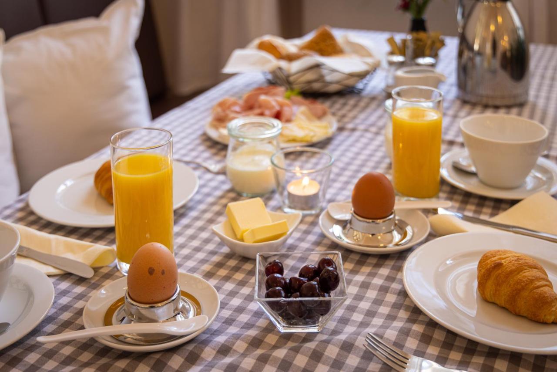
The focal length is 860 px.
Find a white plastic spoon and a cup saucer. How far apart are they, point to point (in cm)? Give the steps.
White plastic spoon: at (132, 328), depth ≈ 74.1 cm
Cup saucer: at (117, 294), depth ≈ 80.6 cm
Gap in the image plane ≈ 3.3 cm
Depth gap = 80.6 - 74.1 = 6.5 cm
Straight-line distance = √(gap in the image plane² + depth gap²) = √(3.3² + 6.5²) = 7.3 cm
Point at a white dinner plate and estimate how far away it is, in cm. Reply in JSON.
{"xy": [84, 198], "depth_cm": 100.0}
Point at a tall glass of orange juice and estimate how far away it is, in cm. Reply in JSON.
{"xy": [141, 190], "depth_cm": 82.5}
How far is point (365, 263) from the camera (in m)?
0.88
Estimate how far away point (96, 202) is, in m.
0.99
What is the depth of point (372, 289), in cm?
83.4
